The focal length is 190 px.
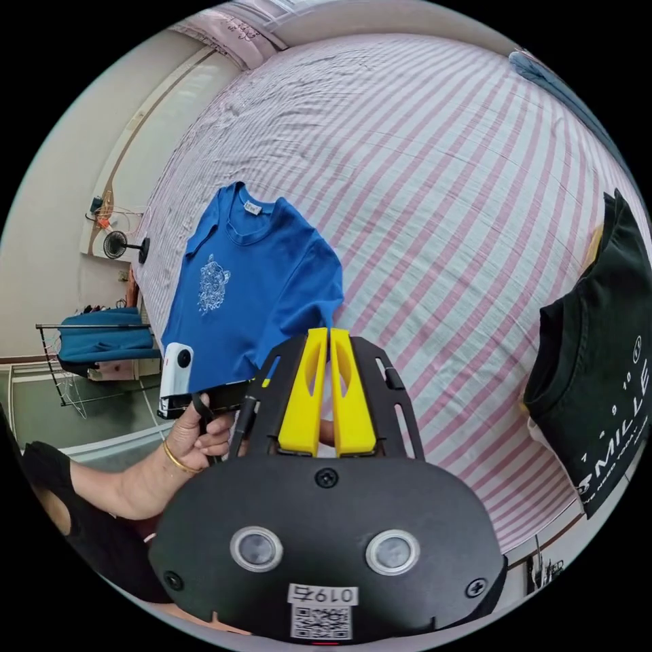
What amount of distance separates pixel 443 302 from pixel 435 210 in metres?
0.16

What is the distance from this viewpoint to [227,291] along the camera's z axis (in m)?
0.47

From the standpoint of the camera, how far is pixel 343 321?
33.7cm

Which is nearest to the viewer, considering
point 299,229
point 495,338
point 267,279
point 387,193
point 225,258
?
point 495,338

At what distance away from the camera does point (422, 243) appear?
0.27 metres

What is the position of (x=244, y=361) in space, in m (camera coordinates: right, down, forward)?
(-0.202, 0.077, 0.436)

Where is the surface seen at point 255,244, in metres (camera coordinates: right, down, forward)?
(-0.178, -0.211, 0.424)

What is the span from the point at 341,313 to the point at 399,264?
0.426 feet

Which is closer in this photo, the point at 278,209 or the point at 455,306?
the point at 455,306

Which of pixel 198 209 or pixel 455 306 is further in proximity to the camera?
pixel 198 209

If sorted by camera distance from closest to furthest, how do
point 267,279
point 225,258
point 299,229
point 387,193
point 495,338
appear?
1. point 495,338
2. point 387,193
3. point 299,229
4. point 267,279
5. point 225,258

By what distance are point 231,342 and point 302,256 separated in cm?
29.4

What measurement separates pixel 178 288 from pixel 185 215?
406mm

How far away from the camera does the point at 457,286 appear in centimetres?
24.9

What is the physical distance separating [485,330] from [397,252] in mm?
190

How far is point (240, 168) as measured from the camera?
19.45 inches

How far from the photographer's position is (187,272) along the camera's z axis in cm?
60.5

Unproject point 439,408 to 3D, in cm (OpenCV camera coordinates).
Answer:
(18.4, 12.8, 26.5)

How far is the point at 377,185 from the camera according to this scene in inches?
11.47

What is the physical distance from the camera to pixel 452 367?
10.14 inches

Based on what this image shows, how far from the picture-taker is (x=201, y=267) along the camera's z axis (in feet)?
1.79

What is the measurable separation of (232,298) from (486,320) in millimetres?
551

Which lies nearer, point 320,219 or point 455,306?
point 455,306
